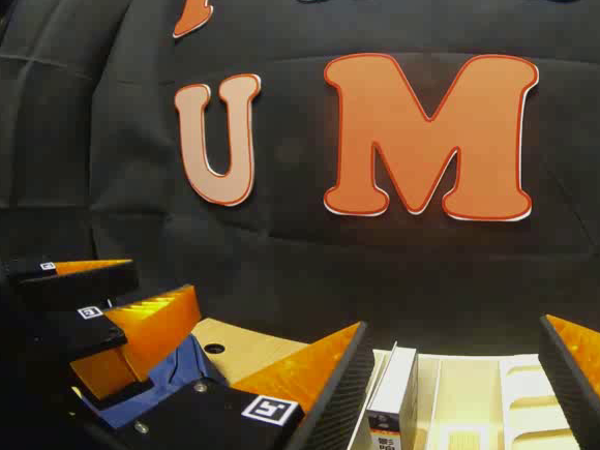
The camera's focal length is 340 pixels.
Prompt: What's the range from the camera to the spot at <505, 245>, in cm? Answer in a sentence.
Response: Looking through the camera, the spot at <505, 245> is about 47.6cm away.

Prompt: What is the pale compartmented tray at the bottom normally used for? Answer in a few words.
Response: Holding and sorting small items

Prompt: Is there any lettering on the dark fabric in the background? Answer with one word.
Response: Yes

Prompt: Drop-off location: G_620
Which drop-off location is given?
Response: The drop-off location is G_620.

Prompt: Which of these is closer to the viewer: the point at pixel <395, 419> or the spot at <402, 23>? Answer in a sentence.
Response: Of the point at pixel <395, 419> and the spot at <402, 23>, the camera is closer to the point at pixel <395, 419>.

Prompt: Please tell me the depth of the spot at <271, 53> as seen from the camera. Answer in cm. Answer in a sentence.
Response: The spot at <271, 53> is at a depth of 57.8cm.

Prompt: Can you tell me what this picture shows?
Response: Black and orange gripper fingers with square printed markers are near a pale compartmented tray holding a slim white box, in front of a dark cloth with large orange letters.

